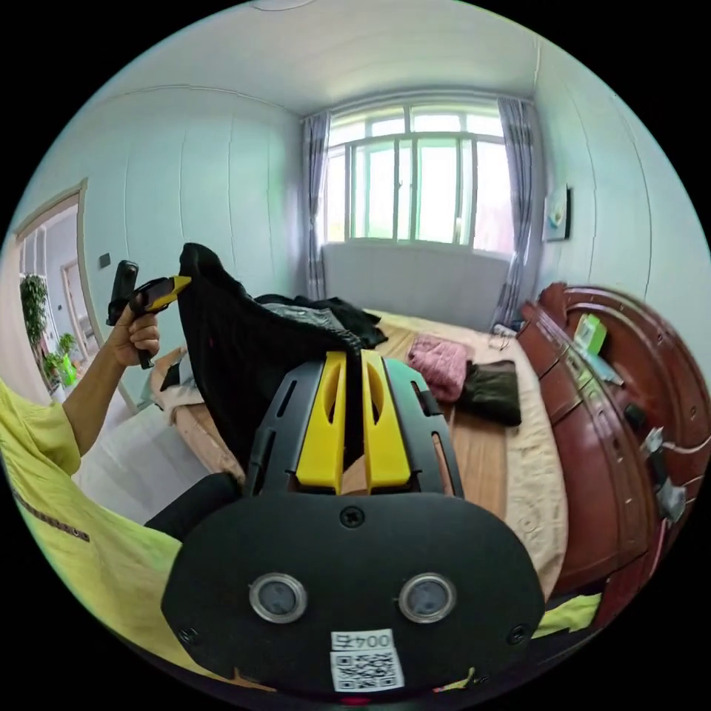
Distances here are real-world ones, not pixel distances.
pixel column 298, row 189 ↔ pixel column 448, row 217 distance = 2.61 metres.
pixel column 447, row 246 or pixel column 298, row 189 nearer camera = Pixel column 447, row 246.
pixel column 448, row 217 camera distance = 2.40 metres.
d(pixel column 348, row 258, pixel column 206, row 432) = 3.28 metres.
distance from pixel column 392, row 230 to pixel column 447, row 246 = 0.92 metres.
